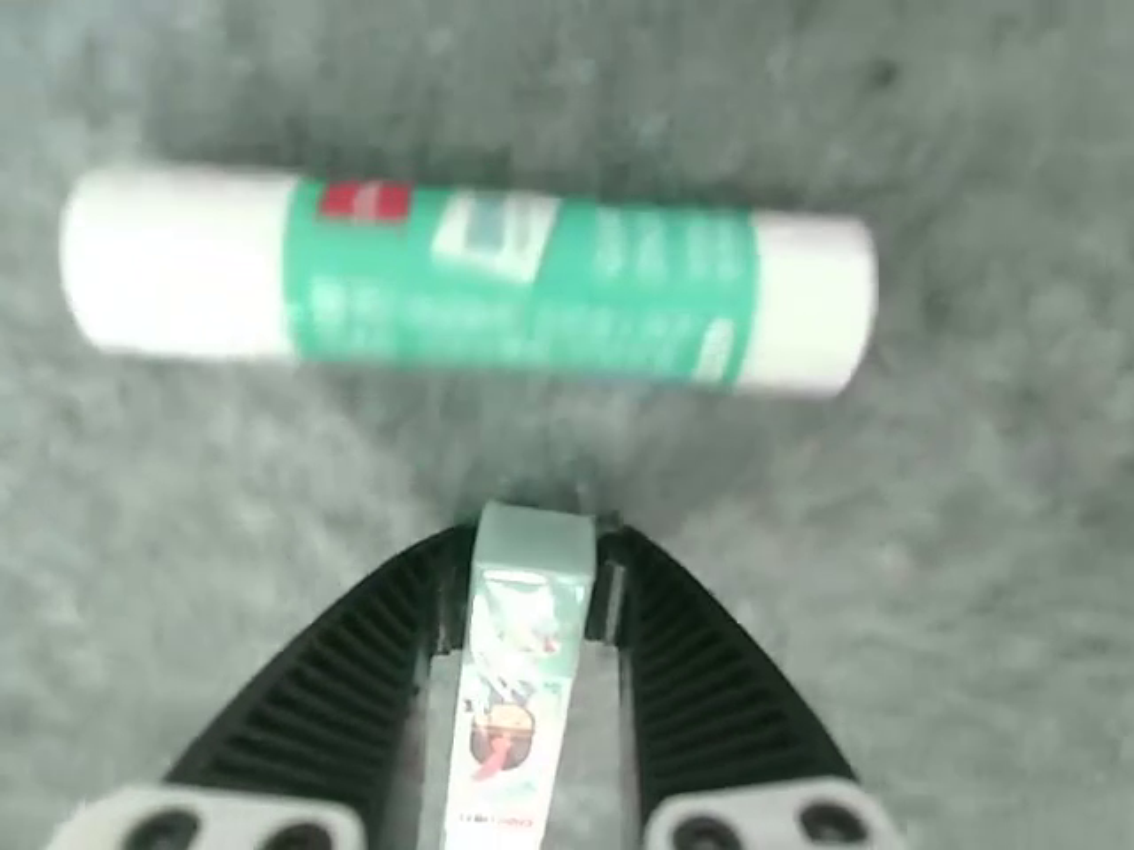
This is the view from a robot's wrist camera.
<question>Measure the width of the glue stick from the image. (in cm)</question>
<answer>2.0 cm</answer>
<question>How long is the glue stick?
A) 4.9 cm B) 2.7 cm C) 8.9 cm</question>
<answer>C) 8.9 cm</answer>
<question>what depth is the glue stick at
A) 8.7 cm B) 13.8 cm</question>
<answer>A) 8.7 cm</answer>
